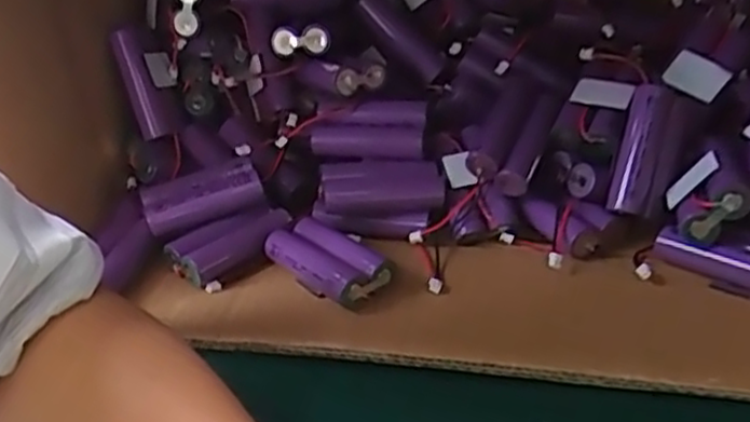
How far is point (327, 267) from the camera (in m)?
0.390
